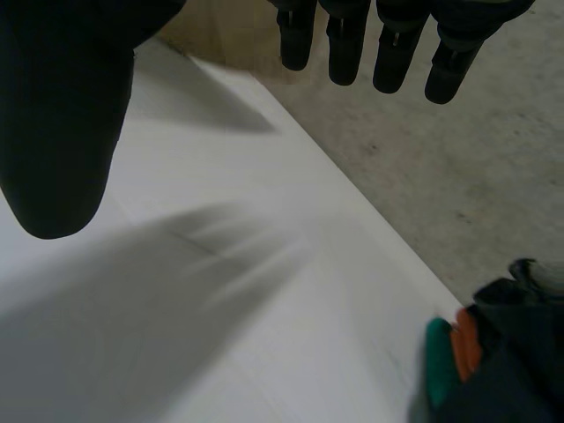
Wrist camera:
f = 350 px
How far into the scene is point (184, 202), counting from the camera in cm? Just the number. 26.3
Which one's further back, point (56, 387) or point (290, 124)? point (290, 124)
Of point (349, 325) and point (411, 312), which is a longer way from the camera? point (411, 312)
From where the camera stands, is point (349, 330) or point (177, 227) closer? point (177, 227)
